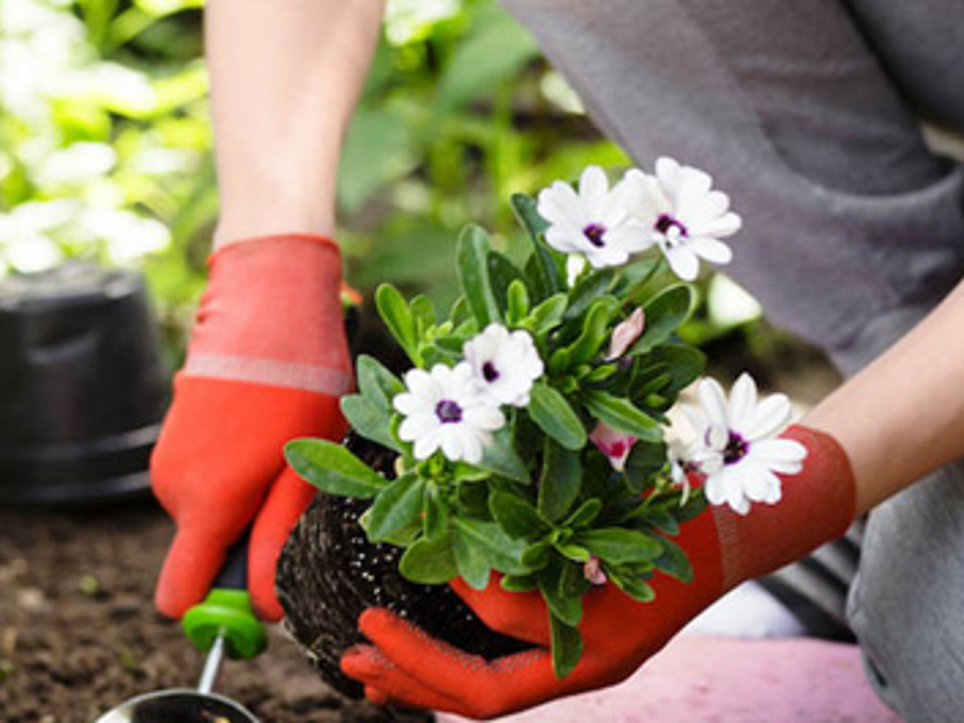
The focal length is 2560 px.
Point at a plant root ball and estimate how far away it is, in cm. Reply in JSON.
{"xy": [359, 585], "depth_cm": 108.4}
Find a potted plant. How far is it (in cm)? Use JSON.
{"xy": [525, 426], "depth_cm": 99.2}
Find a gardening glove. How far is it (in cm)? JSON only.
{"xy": [604, 607], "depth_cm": 104.2}
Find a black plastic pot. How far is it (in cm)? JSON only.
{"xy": [64, 388], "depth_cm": 162.0}
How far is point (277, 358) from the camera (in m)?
1.167
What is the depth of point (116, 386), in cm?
163.8
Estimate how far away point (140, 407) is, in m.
1.657
